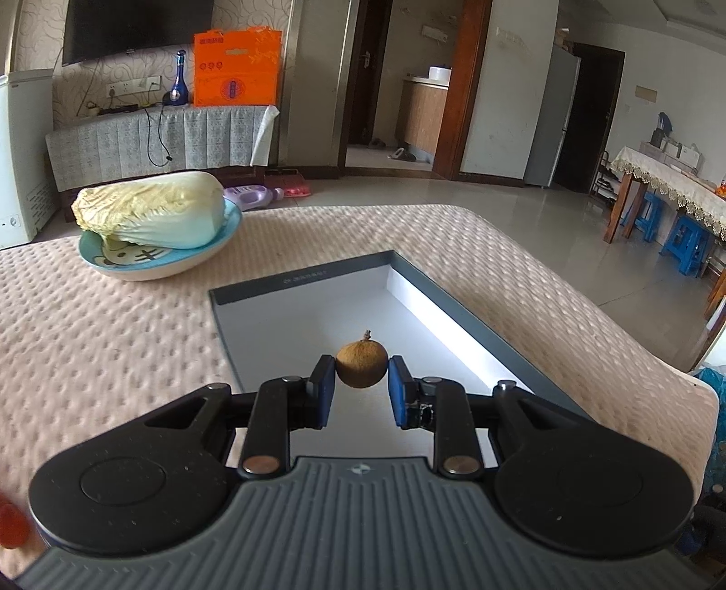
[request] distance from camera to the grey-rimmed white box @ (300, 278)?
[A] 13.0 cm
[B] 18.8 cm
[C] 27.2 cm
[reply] C
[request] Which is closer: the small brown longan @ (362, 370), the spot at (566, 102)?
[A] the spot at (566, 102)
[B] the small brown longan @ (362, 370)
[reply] B
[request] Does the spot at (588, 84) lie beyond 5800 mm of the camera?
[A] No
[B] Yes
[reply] A
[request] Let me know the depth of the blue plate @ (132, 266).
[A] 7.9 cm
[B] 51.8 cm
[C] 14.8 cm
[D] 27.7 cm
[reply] D
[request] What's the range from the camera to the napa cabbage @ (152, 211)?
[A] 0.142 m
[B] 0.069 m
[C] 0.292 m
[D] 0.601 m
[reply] C
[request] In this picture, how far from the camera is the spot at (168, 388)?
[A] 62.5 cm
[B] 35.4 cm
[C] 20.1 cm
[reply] C
